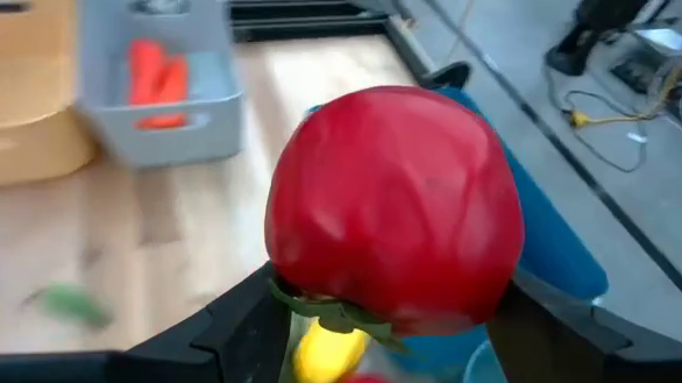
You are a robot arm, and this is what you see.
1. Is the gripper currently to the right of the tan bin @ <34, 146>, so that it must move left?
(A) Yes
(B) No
A
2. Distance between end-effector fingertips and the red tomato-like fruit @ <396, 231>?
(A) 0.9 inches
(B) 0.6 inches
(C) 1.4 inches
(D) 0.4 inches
C
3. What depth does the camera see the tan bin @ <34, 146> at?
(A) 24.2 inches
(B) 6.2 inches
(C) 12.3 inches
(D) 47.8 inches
C
